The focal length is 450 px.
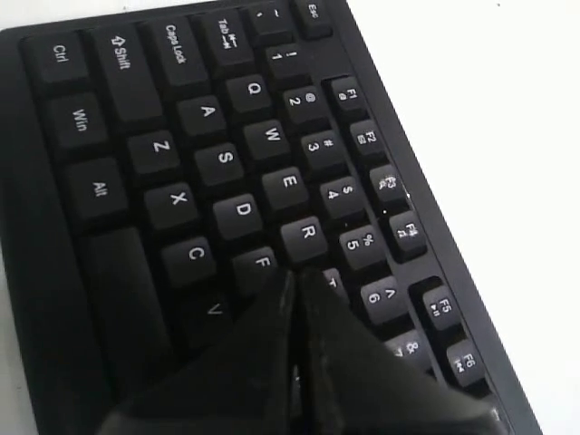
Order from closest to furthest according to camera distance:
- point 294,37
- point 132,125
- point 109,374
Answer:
point 109,374
point 132,125
point 294,37

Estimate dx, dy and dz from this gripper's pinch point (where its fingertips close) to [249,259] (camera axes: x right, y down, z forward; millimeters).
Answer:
(-14, -14, 25)

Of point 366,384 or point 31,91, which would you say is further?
point 31,91

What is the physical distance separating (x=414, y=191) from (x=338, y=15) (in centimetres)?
8.1

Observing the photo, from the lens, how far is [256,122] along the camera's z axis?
161mm

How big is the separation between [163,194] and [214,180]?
1.7 cm

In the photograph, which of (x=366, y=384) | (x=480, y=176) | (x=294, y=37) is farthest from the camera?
(x=480, y=176)

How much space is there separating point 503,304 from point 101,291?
0.519 feet

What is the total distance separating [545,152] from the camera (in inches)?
8.81

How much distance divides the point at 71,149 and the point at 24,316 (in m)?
0.052

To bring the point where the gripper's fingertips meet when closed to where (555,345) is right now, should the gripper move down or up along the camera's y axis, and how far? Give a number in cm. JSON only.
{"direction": "down", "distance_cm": 2.9}

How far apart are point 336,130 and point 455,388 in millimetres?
98

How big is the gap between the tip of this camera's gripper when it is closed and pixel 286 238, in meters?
0.036

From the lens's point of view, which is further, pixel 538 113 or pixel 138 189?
pixel 538 113

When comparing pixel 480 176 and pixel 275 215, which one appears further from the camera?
pixel 480 176

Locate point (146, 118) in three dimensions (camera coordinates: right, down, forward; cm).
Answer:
(-4.8, -2.7, 15.0)

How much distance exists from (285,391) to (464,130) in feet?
0.602

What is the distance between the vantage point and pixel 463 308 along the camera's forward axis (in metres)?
0.161

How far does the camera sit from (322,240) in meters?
0.153

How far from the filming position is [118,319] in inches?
5.16

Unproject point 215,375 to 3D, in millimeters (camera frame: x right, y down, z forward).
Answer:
(-11, 26, 66)

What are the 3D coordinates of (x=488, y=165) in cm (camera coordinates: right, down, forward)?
(9.4, -1.6, 21.1)

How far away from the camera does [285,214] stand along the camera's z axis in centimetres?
15.3

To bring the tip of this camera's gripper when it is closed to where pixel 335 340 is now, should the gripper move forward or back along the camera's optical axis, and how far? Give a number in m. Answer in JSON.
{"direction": "back", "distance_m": 0.042}

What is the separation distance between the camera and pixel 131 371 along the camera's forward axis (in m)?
0.128

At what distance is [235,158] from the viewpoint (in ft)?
0.506

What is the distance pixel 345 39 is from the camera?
0.608 ft
